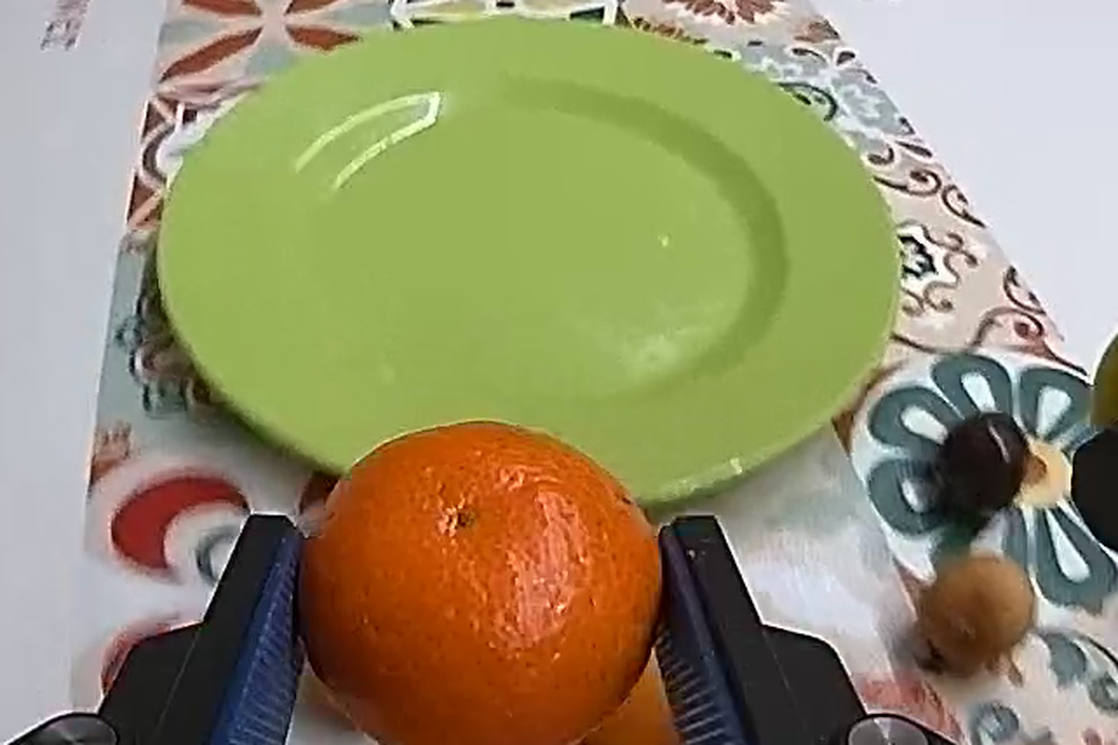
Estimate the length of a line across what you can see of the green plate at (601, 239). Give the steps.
Physical size ≈ 21.9 cm
Edge pixels: (164, 215), (895, 294)
Apparent size = √((895 - 164)² + (294 - 215)²) = 735 px
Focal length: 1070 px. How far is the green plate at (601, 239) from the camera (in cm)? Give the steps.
Depth = focal length × physical size / apparent size = 1070 × 21.9 / 735 = 31.9 cm
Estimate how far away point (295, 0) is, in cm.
46.7
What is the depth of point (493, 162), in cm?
36.1
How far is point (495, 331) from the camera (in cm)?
30.4
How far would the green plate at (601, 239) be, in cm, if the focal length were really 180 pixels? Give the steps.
Depth = focal length × physical size / apparent size = 180 × 21.9 / 735 = 5.4 cm
